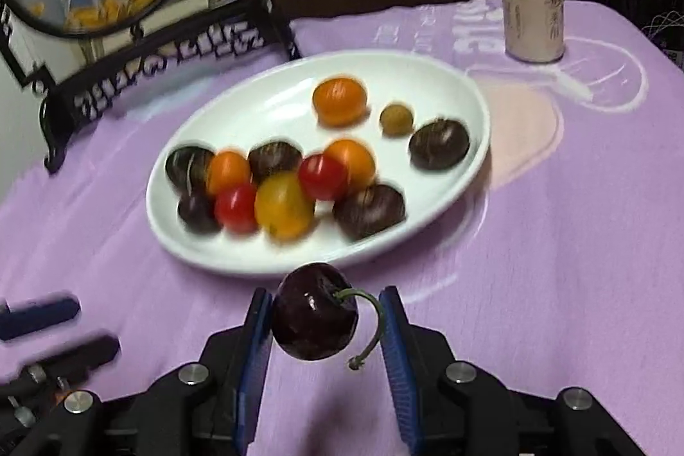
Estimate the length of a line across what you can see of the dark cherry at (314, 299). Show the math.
True size: about 3.0 cm
Edges: (314, 263), (314, 361)
Size in pixels = 361 - 263 = 98 px
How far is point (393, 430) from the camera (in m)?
0.150
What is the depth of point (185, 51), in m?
0.486
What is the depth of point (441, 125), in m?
0.244
